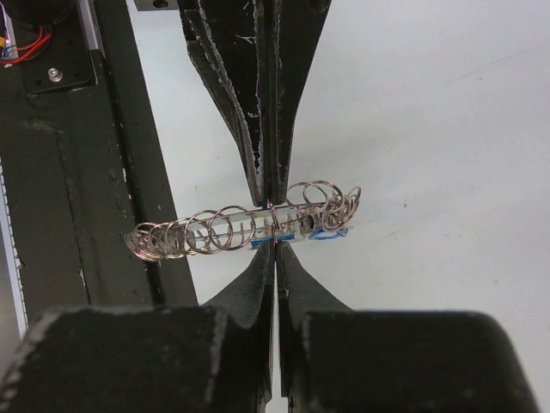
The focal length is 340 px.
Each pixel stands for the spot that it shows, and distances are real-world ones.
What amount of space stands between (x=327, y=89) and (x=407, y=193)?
150 mm

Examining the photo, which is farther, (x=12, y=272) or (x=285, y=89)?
(x=12, y=272)

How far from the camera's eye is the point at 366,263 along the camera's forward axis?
14.14 inches

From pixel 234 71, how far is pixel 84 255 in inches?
11.44

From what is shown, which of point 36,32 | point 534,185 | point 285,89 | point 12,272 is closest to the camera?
point 285,89

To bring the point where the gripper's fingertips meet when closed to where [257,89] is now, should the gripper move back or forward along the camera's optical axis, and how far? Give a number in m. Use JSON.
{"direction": "back", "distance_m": 0.025}

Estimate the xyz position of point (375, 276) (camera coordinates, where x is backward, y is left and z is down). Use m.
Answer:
(-0.358, -0.102, 0.072)

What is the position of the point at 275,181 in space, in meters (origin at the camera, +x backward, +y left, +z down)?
(-0.136, 0.001, -0.011)

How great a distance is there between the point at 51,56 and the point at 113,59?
0.06 metres

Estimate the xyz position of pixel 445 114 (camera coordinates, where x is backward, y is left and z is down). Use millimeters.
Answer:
(-398, -199, -113)

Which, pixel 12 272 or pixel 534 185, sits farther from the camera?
pixel 534 185

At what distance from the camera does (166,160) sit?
360 mm

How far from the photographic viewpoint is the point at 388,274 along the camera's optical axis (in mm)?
360

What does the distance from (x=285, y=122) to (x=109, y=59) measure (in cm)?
33.7

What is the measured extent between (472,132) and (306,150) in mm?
203

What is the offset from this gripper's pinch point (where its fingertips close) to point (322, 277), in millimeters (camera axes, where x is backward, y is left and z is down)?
(-204, -47, 55)

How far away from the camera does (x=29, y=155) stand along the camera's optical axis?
13.43 inches

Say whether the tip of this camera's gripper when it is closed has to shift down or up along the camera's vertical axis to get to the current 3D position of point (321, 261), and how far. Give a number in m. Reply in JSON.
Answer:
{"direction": "down", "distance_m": 0.039}

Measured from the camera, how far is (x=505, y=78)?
414mm

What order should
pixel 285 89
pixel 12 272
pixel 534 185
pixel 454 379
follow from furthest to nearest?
1. pixel 534 185
2. pixel 12 272
3. pixel 285 89
4. pixel 454 379

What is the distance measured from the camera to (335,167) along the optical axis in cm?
37.3

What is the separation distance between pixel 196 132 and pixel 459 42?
1.129 feet

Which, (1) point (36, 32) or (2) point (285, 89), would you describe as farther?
(1) point (36, 32)

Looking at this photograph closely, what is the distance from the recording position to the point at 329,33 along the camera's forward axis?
0.40m

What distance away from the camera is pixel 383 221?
0.37 meters

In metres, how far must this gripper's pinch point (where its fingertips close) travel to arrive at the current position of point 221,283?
0.21

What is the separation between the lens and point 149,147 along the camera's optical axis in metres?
0.36
